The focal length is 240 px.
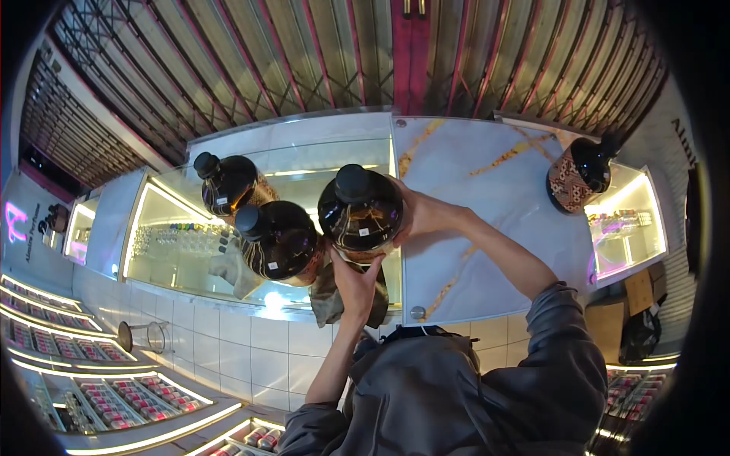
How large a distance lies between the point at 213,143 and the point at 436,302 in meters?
1.17

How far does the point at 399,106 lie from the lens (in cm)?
106.7

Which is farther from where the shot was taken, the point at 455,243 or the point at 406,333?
the point at 406,333

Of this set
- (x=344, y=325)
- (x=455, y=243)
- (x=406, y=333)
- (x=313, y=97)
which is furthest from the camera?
(x=313, y=97)

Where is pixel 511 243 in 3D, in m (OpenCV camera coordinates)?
(0.287, 0.038, 0.328)

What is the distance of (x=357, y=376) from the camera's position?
444 millimetres

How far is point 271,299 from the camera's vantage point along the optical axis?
210.4cm

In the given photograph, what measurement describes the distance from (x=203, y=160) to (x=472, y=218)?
507 mm

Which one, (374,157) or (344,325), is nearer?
(344,325)

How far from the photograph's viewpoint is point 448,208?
14.94 inches

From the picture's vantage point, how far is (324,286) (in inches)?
19.80

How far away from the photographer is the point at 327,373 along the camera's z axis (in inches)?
15.50

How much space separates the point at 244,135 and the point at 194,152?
1.137 feet

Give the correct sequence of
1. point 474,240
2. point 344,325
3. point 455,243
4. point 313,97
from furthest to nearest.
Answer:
point 313,97 → point 455,243 → point 344,325 → point 474,240

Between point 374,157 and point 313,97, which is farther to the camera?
point 313,97

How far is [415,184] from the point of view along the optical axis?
525mm

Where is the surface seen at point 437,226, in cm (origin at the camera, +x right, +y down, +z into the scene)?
(16.2, 0.9, 39.0)

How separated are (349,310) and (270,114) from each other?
1.22 meters

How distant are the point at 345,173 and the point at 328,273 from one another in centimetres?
25.2

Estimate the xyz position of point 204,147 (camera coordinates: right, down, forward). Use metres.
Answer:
(-0.737, -0.391, 1.020)

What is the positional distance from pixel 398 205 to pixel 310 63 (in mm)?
962

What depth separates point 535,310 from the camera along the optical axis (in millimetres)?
263

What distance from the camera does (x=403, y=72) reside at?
2.891ft
